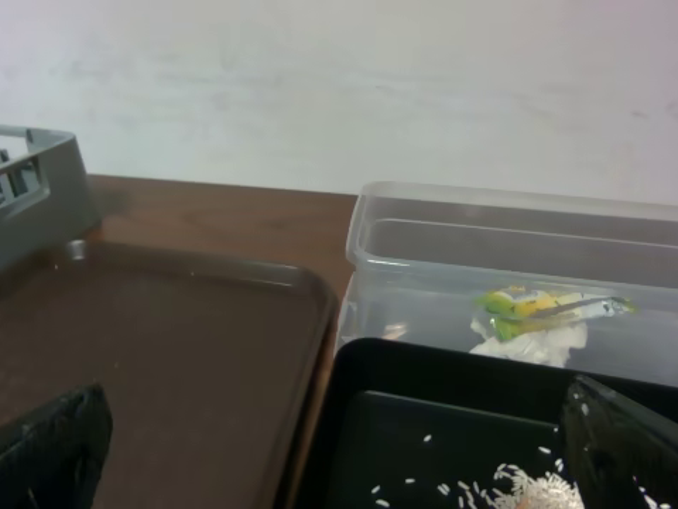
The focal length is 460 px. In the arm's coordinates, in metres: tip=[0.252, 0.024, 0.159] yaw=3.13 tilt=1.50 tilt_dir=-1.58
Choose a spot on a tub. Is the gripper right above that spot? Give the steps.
Tub: pixel (557, 248)
Going straight down, the gripper lands: below the picture
Error right in the picture ≈ 0.191 m
Error up in the picture ≈ 0.273 m
Picture right, in the arm's axes = (cos(yaw), sin(yaw)) = (cos(3.13), sin(3.13)) = (-1.000, 0.012)
Picture up, in the arm's axes = (-sin(yaw), cos(yaw)) = (-0.012, -1.000)
Move = error right × picture right + error up × picture up = 0.191 × (-1.000, 0.012) + 0.273 × (-0.012, -1.000) = (-0.194, -0.271) m
New position = tip + move = (0.252, 0.024) + (-0.194, -0.271) = (0.058, -0.247) m
Length of the move = √((-0.194)² + (-0.271)²) = 0.333 m
Lined up (within 0.02 m)? 0.333 ≥ 0.02, so no
